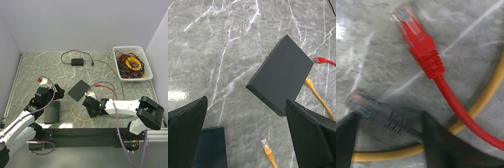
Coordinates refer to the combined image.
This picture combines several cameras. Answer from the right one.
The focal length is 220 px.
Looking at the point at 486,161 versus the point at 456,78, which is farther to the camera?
the point at 456,78

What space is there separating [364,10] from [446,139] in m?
0.082

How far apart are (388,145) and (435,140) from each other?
0.245 feet

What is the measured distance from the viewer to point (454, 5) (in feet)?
0.411

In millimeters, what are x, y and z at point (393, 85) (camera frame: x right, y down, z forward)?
(-17, 1, 141)

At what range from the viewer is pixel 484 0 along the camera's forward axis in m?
0.126

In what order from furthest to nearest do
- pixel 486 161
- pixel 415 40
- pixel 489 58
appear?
pixel 489 58 → pixel 415 40 → pixel 486 161

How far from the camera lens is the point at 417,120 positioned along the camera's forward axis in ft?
0.501

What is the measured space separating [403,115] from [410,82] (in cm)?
2.5

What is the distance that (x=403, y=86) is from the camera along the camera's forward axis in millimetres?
142

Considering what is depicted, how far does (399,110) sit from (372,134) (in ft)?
0.092

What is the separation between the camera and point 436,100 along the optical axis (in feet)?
0.486

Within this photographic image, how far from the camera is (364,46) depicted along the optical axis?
129 millimetres

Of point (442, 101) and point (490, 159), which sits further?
point (442, 101)

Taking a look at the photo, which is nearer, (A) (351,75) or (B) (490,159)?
(B) (490,159)

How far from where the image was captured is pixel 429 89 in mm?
144

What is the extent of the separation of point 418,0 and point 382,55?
37 millimetres

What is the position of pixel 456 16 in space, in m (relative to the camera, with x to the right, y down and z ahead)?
(0.021, -0.038, 0.128)

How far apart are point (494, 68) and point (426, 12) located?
0.182 feet

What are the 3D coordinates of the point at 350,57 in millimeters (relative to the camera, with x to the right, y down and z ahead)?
(-43, -16, 130)

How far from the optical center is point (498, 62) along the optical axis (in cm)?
14.2

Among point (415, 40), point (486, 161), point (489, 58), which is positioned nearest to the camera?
point (486, 161)

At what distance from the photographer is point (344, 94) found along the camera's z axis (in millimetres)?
139
